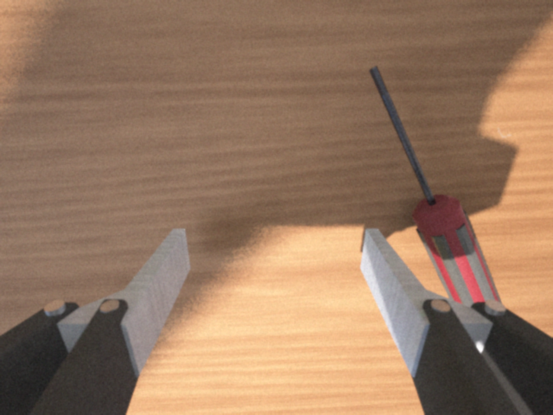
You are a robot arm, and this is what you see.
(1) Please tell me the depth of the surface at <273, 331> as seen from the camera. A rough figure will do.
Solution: 6 inches
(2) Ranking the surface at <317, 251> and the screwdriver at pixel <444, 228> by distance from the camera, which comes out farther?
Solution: The surface at <317, 251>
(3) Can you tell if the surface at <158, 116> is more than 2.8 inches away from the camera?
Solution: Yes
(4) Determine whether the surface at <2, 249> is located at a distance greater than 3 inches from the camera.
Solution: Yes
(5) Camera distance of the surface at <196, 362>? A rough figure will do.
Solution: 7 inches
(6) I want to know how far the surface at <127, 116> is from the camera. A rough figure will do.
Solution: 5 inches
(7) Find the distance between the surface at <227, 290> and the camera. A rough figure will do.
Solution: 6 inches
